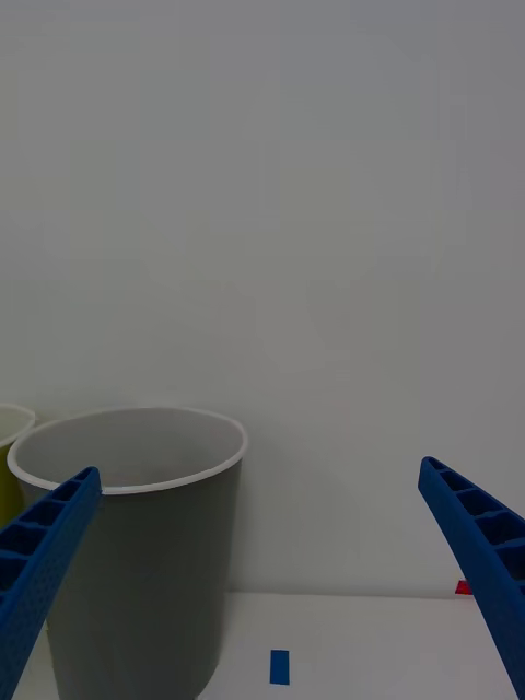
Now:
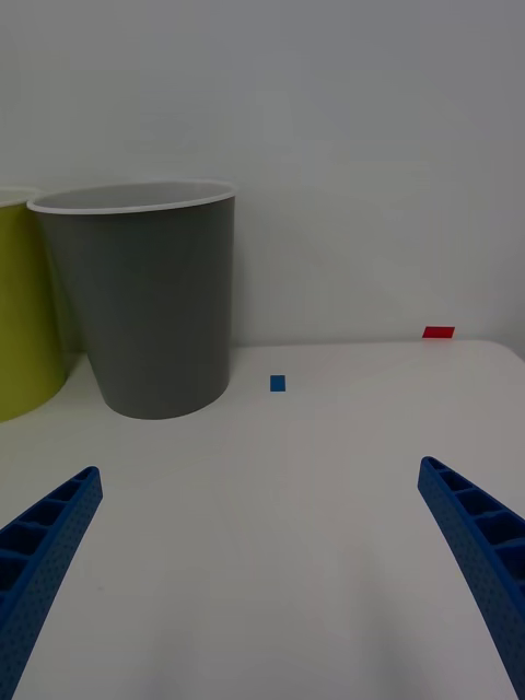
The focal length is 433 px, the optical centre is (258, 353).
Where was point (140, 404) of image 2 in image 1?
out of view
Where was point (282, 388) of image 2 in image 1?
[285, 679]
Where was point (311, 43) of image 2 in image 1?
[332, 293]
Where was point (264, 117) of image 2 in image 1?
[281, 355]
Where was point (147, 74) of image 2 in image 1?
[166, 309]
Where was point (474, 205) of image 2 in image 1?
[506, 451]
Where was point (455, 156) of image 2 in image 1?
[482, 403]
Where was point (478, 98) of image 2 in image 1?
[502, 351]
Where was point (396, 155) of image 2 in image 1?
[419, 398]
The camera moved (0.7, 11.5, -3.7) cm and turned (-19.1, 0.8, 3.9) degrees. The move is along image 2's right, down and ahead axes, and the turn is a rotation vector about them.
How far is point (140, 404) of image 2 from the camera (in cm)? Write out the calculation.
In image 1: out of view, so can't triangulate
Depth by eye ~ 46.4 cm
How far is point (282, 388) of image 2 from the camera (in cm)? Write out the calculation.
In image 1: (285, 679)
Lens distortion: too large to triangulate
Depth by eye ~ 52.3 cm
